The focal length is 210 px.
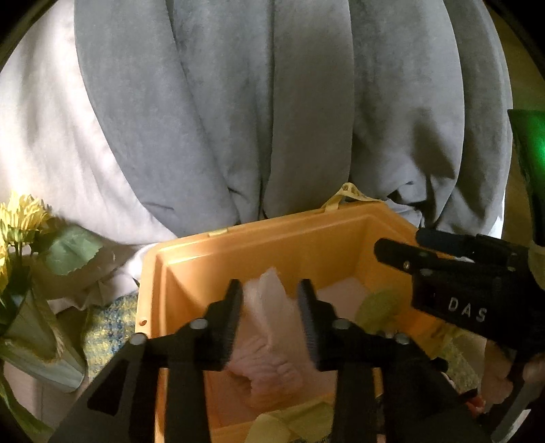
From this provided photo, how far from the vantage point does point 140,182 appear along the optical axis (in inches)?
10.11

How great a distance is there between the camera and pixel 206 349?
0.225 ft

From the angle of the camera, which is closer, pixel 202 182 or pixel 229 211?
pixel 202 182

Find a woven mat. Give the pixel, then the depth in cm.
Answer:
[109, 323], 21.8 cm

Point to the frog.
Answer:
(378, 306)

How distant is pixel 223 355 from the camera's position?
0.225 ft

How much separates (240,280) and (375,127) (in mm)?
282

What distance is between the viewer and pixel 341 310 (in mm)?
268

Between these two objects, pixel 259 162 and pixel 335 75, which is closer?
pixel 335 75

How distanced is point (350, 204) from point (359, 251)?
7.8 cm

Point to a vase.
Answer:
[42,344]

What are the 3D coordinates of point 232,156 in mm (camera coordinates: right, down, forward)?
(-43, -86, 226)

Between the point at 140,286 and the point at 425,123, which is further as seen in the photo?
the point at 425,123

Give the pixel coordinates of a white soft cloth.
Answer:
(272, 303)

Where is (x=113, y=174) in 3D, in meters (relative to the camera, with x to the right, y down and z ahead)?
(-0.228, -0.084, 0.237)

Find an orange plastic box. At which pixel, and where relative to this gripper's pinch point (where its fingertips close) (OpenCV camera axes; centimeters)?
(238,234), offset (-3.1, -3.2, 7.8)

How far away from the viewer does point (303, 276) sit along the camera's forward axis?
0.265 metres

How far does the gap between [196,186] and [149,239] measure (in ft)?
0.497

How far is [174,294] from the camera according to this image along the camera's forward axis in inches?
7.17

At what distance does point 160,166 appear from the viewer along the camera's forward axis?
0.640ft

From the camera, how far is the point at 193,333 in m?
0.072

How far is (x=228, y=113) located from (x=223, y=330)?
7.84 inches
